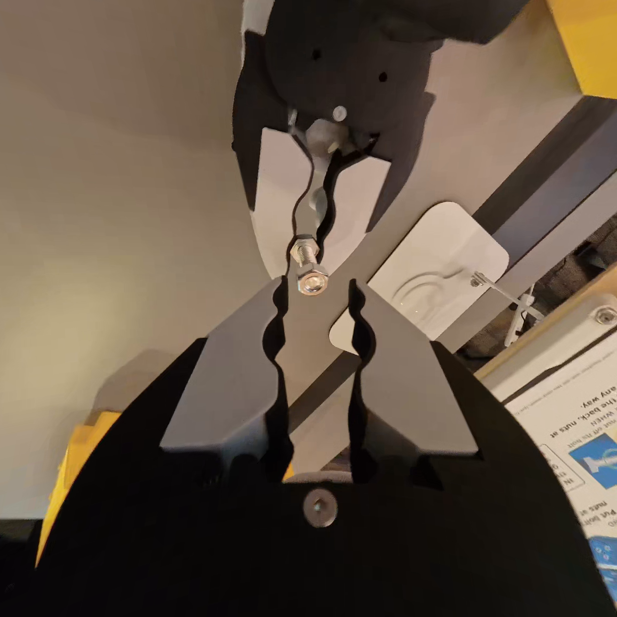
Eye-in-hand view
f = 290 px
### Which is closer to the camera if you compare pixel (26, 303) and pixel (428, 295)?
pixel (26, 303)

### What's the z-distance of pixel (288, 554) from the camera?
0.044 m

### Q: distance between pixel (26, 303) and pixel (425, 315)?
0.440 m

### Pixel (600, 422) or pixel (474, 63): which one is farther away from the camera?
pixel (474, 63)

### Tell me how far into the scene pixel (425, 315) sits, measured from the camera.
0.387 m

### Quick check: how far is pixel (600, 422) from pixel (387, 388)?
0.242 m

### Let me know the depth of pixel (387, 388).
0.076 m

